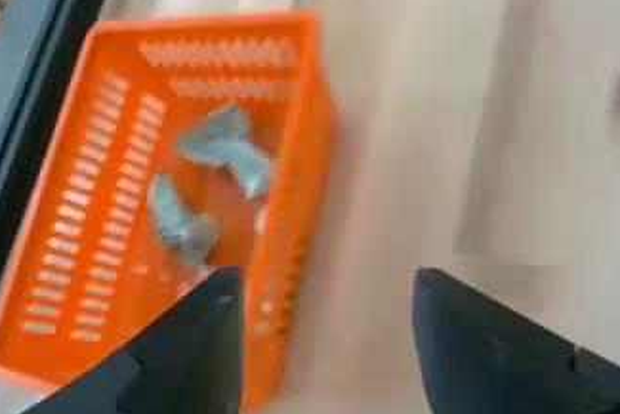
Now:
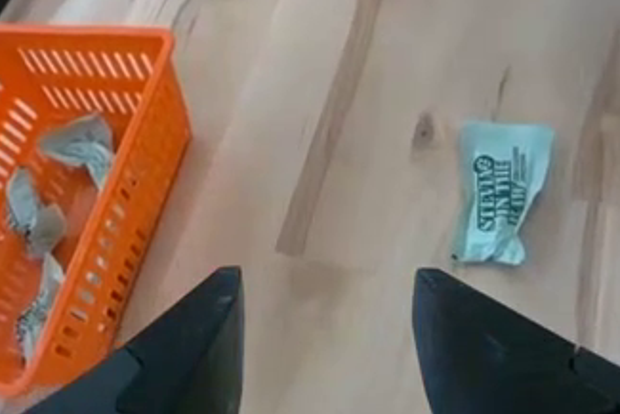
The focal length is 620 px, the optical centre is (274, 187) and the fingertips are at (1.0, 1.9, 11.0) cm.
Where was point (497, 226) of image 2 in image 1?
out of view
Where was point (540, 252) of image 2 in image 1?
out of view
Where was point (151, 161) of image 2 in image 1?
[306, 162]
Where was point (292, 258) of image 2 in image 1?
[474, 259]
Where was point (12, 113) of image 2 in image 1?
[142, 113]
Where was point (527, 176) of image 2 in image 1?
out of view
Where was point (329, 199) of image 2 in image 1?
[511, 187]
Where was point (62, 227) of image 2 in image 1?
[212, 236]
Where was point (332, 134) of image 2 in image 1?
[506, 109]
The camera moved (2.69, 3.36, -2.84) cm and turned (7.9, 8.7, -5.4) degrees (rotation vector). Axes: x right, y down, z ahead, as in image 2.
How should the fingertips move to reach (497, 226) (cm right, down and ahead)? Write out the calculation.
Same point in image 1: out of view, so can't triangulate
Depth ~ 23.0 cm
Right of the camera = (x - centre x) * depth / focal length = (497 - 274) * 23.0 / 620 = 8.3 cm
Down from the camera = (y - centre y) * depth / focal length = (226 - 187) * 23.0 / 620 = 1.4 cm
Offset = (right, down, depth) - fingertips = (8.3, 1.4, 23.0) - (1.0, 1.9, 11.0) = (7.3, -0.5, 12.0) cm
If I closed now, would that point be between the fingertips? no
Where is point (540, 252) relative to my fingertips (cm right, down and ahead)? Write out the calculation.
Same point in image 1: out of view, so can't triangulate
Depth ~ 22.9 cm
Right of the camera = (x - centre x) * depth / focal length = (540 - 274) * 22.9 / 620 = 9.8 cm
Down from the camera = (y - centre y) * depth / focal length = (252 - 187) * 22.9 / 620 = 2.4 cm
Offset = (right, down, depth) - fingertips = (9.8, 2.4, 22.9) - (1.0, 1.9, 11.0) = (8.8, 0.5, 11.9) cm
If I closed now, would that point be between the fingertips? no
